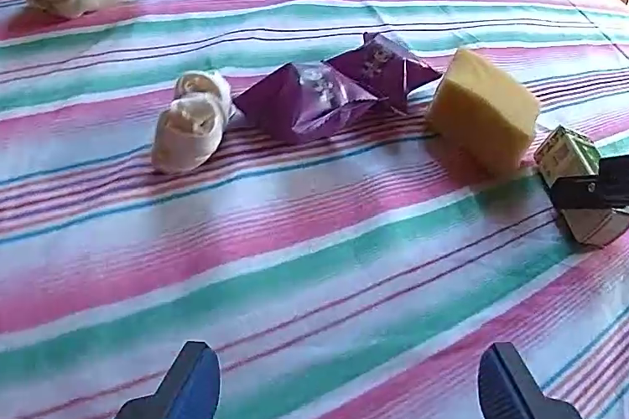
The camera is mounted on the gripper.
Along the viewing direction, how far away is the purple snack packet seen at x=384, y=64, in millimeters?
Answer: around 281 mm
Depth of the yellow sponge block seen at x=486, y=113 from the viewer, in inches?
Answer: around 10.9 in
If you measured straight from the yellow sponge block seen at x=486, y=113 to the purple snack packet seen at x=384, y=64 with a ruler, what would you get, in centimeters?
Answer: around 6.4 cm
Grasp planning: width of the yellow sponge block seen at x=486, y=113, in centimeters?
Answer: around 6.1 cm
